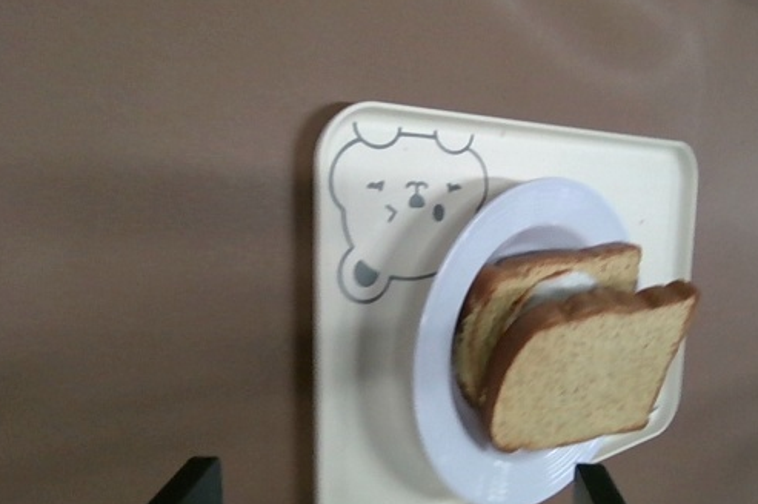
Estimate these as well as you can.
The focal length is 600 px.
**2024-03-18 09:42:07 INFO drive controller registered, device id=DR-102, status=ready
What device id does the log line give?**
DR-102

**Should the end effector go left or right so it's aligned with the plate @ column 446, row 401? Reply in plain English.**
Looks like right.

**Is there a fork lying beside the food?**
No, there isn't.

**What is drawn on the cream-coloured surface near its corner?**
It has a grey line drawing of a cartoon animal face with rounded ears.

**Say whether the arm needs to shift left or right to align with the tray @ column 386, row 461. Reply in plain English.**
Hmm, left.

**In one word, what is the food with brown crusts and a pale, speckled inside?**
Bread

